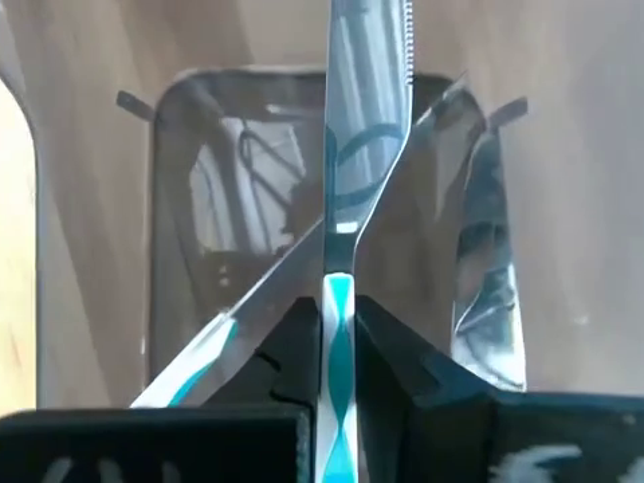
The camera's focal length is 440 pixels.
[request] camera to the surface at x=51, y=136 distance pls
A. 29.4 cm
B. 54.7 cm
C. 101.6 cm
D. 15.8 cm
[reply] D
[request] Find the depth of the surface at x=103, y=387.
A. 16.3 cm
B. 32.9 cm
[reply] A
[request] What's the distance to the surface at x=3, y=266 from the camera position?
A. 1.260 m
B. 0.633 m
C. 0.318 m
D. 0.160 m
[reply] D
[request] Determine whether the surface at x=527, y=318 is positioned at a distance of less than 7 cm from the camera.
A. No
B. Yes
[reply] A
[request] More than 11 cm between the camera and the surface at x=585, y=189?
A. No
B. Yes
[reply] B
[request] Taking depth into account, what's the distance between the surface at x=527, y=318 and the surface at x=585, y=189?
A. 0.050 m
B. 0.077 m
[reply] A
